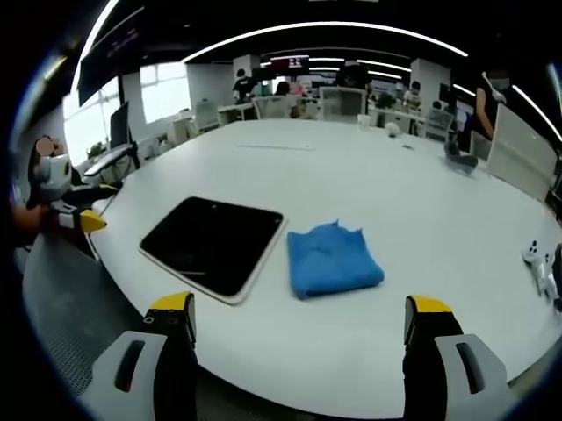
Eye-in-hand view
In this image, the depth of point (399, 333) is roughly 5.4 inches.
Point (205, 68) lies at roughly 167.7 inches from the camera.
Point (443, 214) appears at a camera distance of 11.2 inches.
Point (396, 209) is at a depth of 11.9 inches.
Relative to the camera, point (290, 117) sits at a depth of 81.3 inches.
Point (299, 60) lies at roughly 87.0 inches from the camera.
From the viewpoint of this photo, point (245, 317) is 6.6 inches away.
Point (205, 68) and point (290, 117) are 203.1 inches apart.
